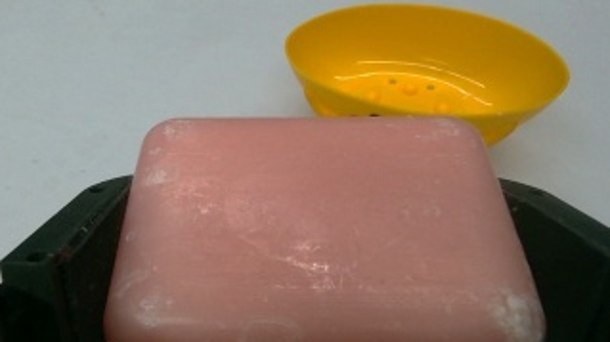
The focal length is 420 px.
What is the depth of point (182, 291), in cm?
6.8
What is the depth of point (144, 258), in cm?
7.2
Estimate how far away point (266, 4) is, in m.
0.329
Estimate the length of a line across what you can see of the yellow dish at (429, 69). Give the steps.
Physical span ≈ 12.6 cm
Edges: (285, 43), (560, 91)
Span in pixels = √((560 - 285)² + (91 - 43)²) = 279 px
